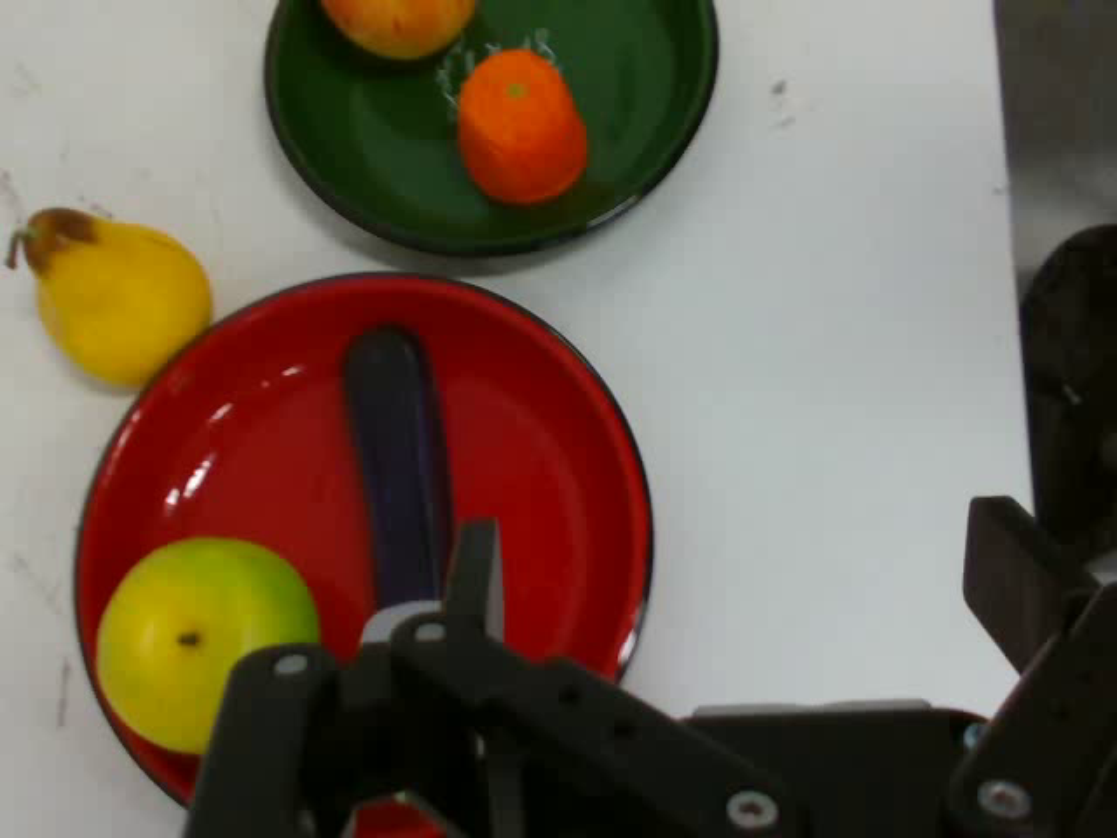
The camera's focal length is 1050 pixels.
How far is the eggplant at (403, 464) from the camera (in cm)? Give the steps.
True size ≈ 3.8 cm
Opposite edges: (358, 472), (447, 458)
Apparent size = √((447 − 358)² + (472 − 458)²) = 90 px
Distance = focal length × true size ÷ apparent size = 1050 × 3.8 ÷ 90 = 44.3 cm
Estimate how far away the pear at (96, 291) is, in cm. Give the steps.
True size ≈ 6.7 cm
Opposite edges: (49, 335), (161, 233)
Apparent size = √((161 − 49)² + (335 − 233)²) = 151 px
Distance = focal length × true size ÷ apparent size = 1050 × 6.7 ÷ 151 = 46.6 cm
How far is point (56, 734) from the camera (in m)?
0.450
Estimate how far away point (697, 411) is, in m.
0.472
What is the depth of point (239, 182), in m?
0.522
